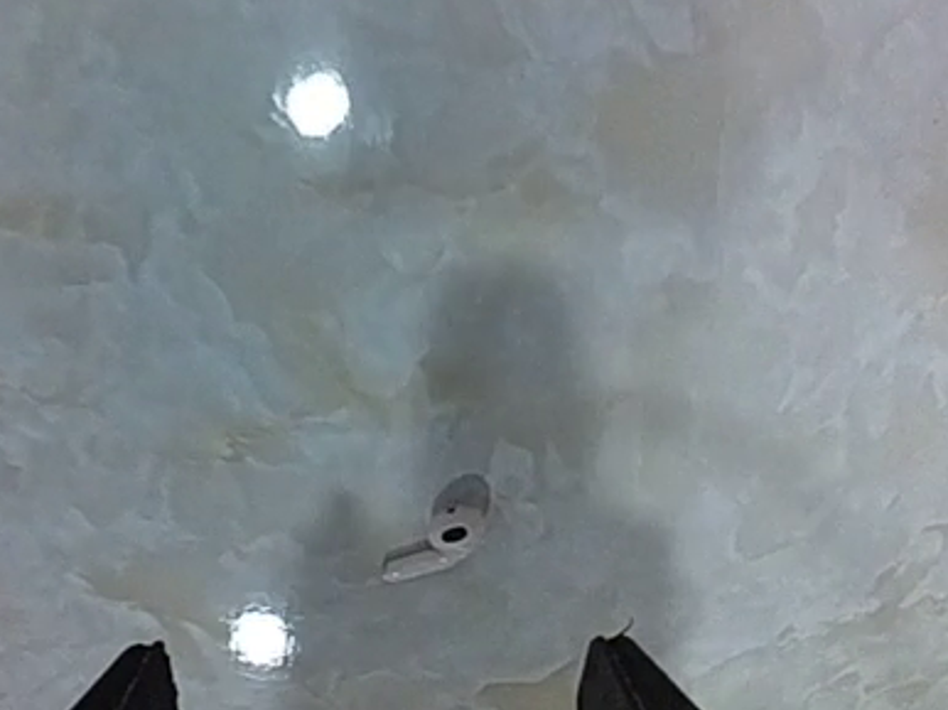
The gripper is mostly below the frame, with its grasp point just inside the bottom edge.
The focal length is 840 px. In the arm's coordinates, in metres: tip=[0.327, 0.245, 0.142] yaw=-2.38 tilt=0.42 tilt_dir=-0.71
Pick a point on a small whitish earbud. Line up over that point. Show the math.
Small whitish earbud: at (458, 517)
Where the gripper would land: (393, 441)
Gap right in the image ≈ 0.017 m
Gap up in the image ≈ -0.020 m
Image right, in the arm's axes = (cos(yaw), sin(yaw)) = (cos(-2.38), sin(-2.38)) = (-0.724, -0.690)
Image up, in the arm's axes = (-sin(yaw), cos(yaw)) = (0.690, -0.724)
Move = gap right × image right + gap up × image up = 0.017 × (-0.724, -0.690) + (-0.020) × (0.690, -0.724) = (-0.026, 0.003) m
New position = tip + move = (0.327, 0.245) + (-0.026, 0.003) = (0.301, 0.248) m
Length of the move = √((-0.026)² + 0.003²) = 0.026 m
Lined up to begin with (within 0.02 m)? 0.026 ≥ 0.02, so no
